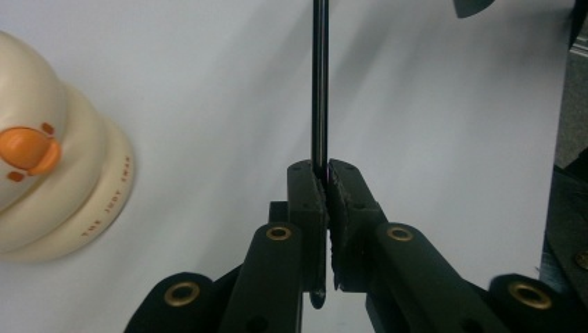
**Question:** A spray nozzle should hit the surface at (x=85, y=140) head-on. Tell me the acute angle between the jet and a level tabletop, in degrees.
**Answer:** 14

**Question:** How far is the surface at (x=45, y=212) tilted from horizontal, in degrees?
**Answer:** 80

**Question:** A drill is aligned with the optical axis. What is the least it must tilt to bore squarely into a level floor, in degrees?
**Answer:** 23

